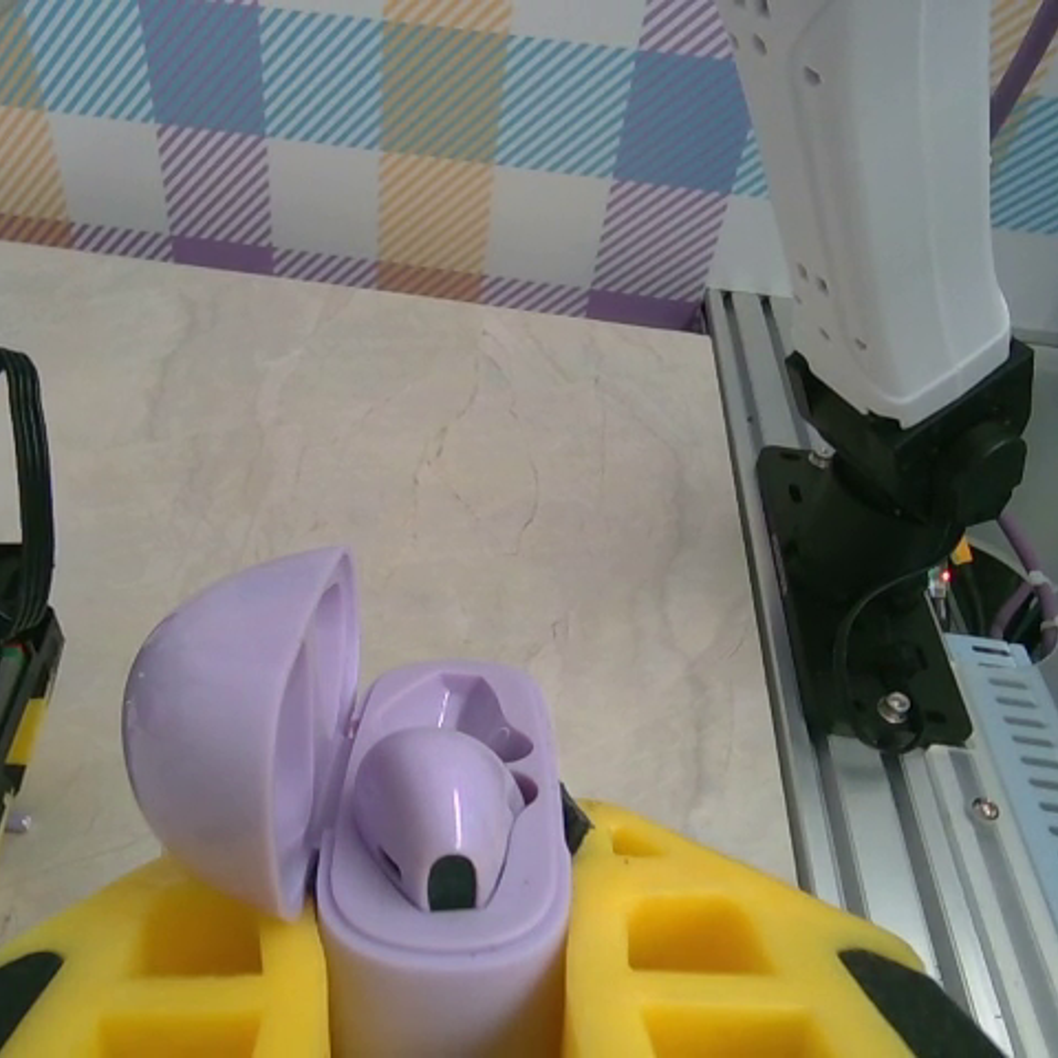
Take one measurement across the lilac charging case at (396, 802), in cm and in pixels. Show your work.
True size ≈ 3.5 cm
Edges: (142, 810), (558, 797)
Apparent size = √((558 − 142)² + (810 − 797)²) = 416 px
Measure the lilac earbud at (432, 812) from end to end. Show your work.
True size ≈ 1.3 cm
Edges: (405, 894), (459, 733)
Apparent size = √((459 − 405)² + (894 − 733)²) = 170 px
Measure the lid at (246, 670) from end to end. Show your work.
True size ≈ 2.8 cm
Edges: (195, 871), (275, 561)
Apparent size = √((275 − 195)² + (871 − 561)²) = 320 px
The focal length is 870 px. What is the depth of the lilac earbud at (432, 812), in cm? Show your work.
Distance = focal length × true size ÷ apparent size = 870 × 1.3 ÷ 170 = 6.7 cm
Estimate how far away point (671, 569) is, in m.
0.445
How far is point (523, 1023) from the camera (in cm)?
6.2
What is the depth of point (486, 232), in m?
0.681
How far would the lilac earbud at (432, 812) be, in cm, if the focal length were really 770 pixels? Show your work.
Distance = focal length × true size ÷ apparent size = 770 × 1.3 ÷ 170 = 5.9 cm
